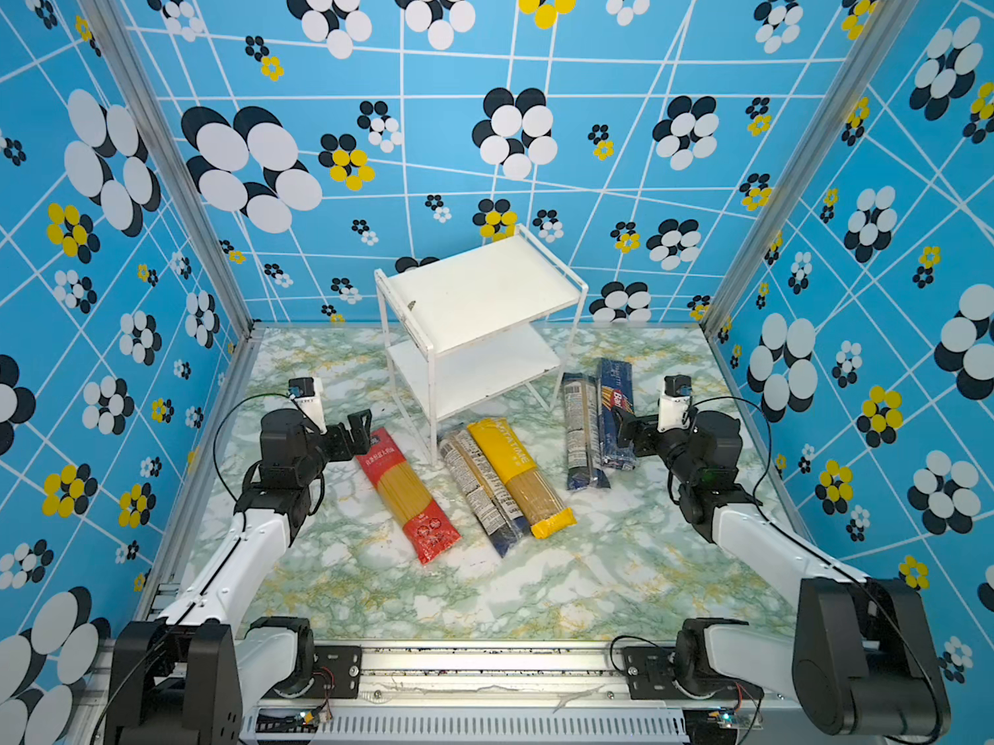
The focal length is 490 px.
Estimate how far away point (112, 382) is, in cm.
79.6
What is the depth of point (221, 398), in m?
1.15
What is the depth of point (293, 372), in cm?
113.4
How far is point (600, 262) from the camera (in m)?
1.13
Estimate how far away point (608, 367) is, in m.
1.10
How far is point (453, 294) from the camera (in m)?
0.81
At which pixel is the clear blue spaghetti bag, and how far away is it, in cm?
(467, 465), 94.2 cm
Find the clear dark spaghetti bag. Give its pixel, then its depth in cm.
(582, 467), 93.8 cm
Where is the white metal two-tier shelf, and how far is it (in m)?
(466, 327), 0.766 m
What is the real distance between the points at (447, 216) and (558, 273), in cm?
31.9
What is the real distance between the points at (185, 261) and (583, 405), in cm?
88.7
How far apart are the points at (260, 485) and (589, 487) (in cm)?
59.4
